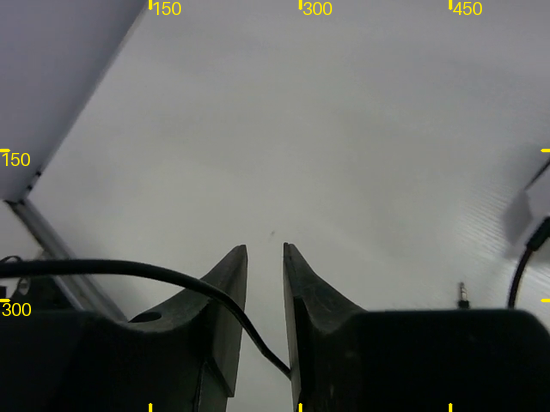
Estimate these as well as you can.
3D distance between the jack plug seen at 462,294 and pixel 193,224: 289 mm
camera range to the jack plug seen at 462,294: 276 mm
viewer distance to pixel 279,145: 388 mm
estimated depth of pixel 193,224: 409 mm
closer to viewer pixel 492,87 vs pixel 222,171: pixel 492,87
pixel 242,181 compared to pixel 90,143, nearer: pixel 242,181
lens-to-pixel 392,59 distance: 358 mm
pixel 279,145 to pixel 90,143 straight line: 337 mm
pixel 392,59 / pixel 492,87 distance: 102 mm
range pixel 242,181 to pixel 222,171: 35 mm
